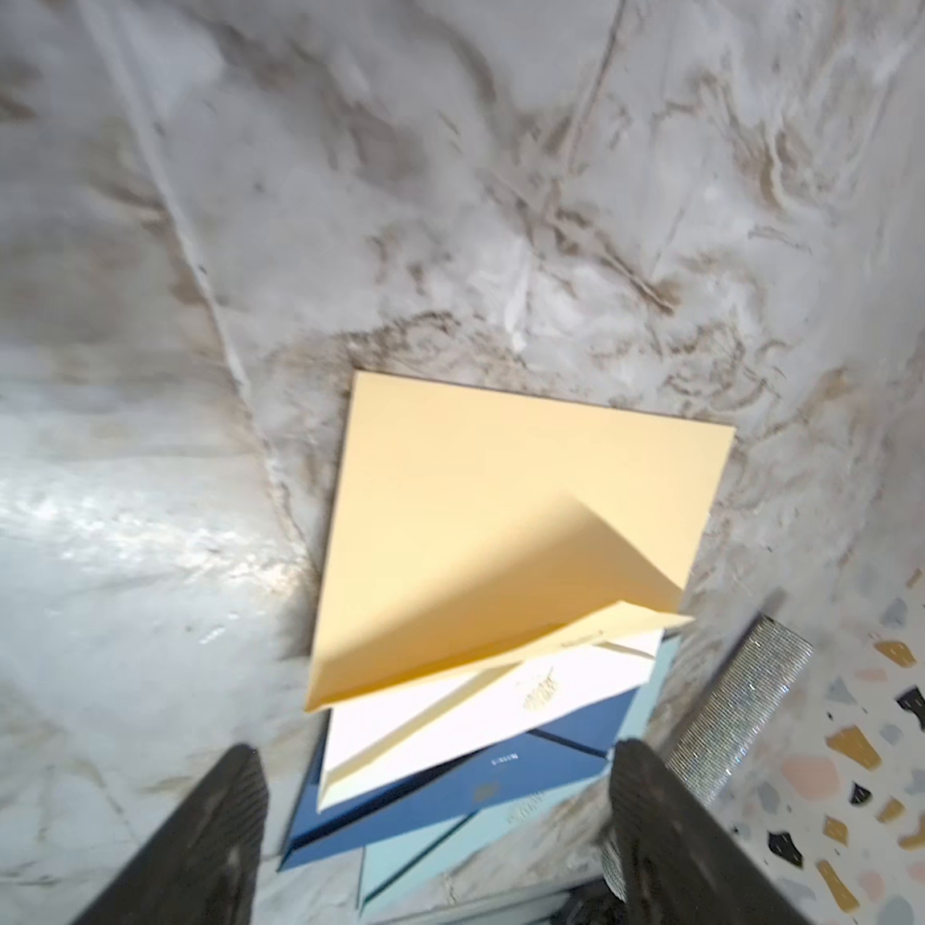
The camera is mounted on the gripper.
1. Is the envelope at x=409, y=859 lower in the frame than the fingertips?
Yes.
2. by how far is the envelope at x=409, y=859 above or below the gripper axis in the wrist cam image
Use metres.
Down by 0.214m.
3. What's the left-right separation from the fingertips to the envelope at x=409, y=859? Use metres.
Left by 0.016m.
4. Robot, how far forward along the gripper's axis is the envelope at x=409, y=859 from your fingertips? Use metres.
Approximately 0.103m.
